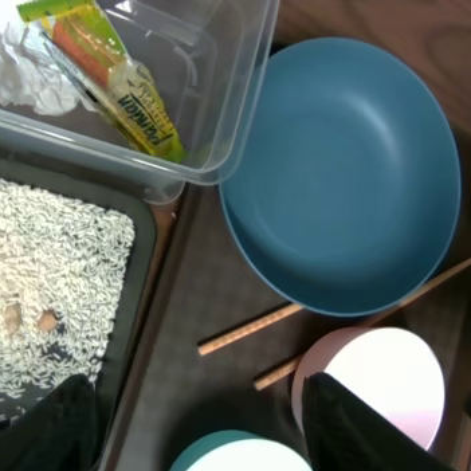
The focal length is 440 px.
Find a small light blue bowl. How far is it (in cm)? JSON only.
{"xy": [342, 188], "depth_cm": 36.5}
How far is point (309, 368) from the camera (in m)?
0.341
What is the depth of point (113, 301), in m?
0.313
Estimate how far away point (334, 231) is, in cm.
36.2
